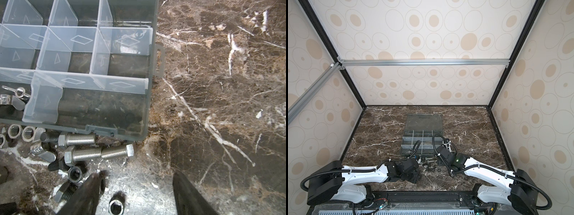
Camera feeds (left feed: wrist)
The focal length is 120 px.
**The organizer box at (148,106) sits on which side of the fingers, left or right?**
right

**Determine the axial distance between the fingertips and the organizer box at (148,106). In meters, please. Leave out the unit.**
0.072

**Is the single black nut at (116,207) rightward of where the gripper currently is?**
no

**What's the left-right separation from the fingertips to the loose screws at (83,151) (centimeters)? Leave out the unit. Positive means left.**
+7.5

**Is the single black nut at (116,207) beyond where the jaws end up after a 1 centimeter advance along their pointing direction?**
yes

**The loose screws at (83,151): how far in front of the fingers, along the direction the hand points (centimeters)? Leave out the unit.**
7.2

